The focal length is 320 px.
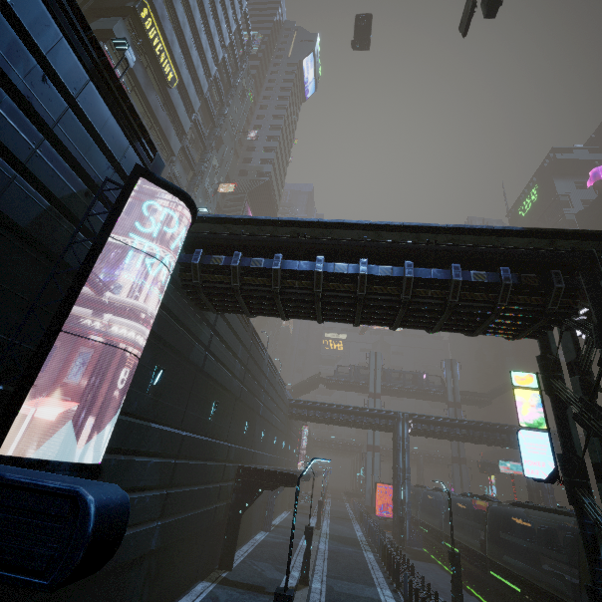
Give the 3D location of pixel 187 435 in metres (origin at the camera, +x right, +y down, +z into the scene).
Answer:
(-4.35, 5.15, 12.27)

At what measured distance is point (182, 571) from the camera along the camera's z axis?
522 inches

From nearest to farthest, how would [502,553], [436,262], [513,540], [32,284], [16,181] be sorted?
[16,181] → [32,284] → [436,262] → [513,540] → [502,553]

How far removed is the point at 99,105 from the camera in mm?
6887

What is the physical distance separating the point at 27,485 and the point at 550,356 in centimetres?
1298

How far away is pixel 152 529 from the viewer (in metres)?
10.3

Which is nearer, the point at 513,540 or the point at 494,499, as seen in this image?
the point at 513,540

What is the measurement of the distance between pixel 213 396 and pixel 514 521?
16504mm

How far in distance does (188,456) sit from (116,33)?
24710mm

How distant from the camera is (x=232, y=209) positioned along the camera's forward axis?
4886 cm

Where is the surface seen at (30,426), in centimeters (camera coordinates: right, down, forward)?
(-502, 232, 592)

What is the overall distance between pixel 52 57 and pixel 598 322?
531 inches

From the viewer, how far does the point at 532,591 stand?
14.2 m

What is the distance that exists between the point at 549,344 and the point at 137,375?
43.3 ft

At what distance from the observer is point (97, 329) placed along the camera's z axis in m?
7.61

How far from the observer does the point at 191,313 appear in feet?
38.8

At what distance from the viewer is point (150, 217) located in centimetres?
920

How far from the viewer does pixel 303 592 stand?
50.7ft

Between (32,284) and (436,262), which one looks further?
(436,262)

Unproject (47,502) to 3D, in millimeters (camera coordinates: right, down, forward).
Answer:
(-2231, 1774, 2810)

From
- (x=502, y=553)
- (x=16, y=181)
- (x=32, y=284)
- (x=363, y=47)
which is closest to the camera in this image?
(x=16, y=181)

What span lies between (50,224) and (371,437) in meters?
58.5

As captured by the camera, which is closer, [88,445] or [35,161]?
[35,161]
